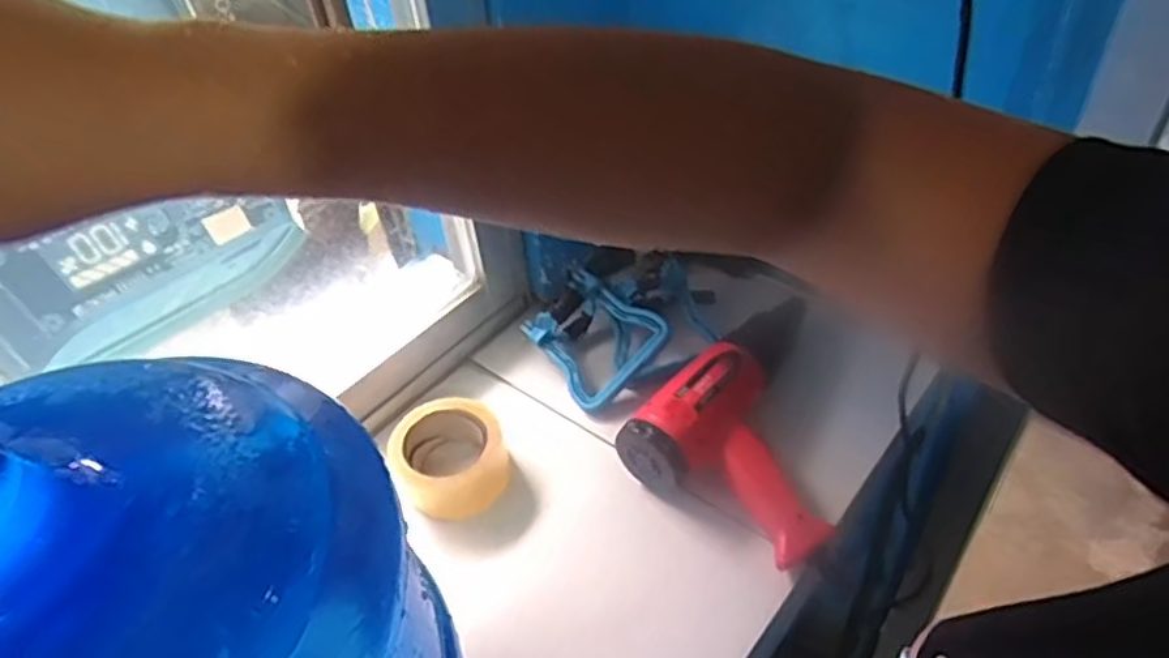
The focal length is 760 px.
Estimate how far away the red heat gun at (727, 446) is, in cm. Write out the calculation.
Endpoints: (787, 299), (787, 570)
Physical span ≈ 25.2 cm
Span in pixels = 570 - 299 = 271 px
Depth = focal length * physical span / span in pixels = 760 * 25.2 / 271 = 70.7 cm
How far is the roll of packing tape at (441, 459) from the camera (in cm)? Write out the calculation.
Endpoints: (386, 460), (512, 460)
Physical span ≈ 11.9 cm
Span in pixels = 512 - 386 = 126 px
Depth = focal length * physical span / span in pixels = 760 * 11.9 / 126 = 71.8 cm
